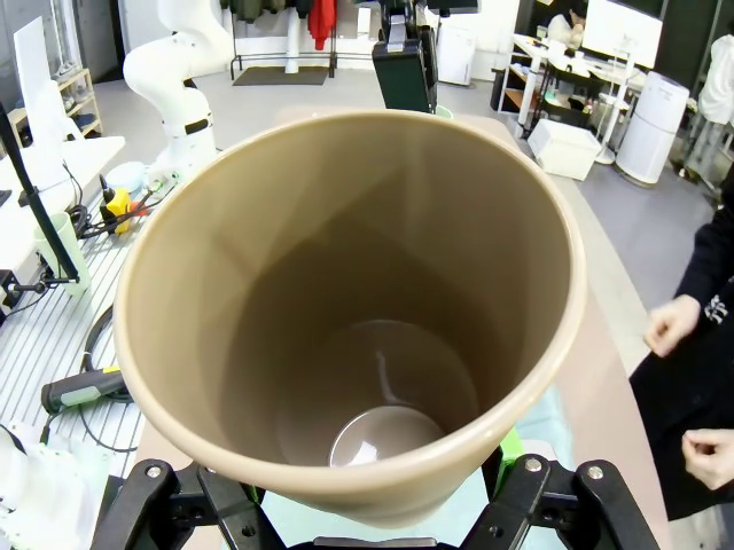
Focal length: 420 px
How far does the camera sit from the point at [47, 442]?
46.4 cm
Distance from camera: which is greater, the point at [351, 227] or the point at [679, 94]?
the point at [679, 94]
Does the point at [348, 219] or the point at [207, 517] sit farther from the camera?
the point at [348, 219]
Depth of the point at [707, 163] minus depth of the point at [389, 377]?
247.6 cm
what's the real distance the point at [389, 377] to the point at [207, 517]
8.9 cm
So how far is the point at [47, 442] from the point at [707, 163]?
421.9 cm
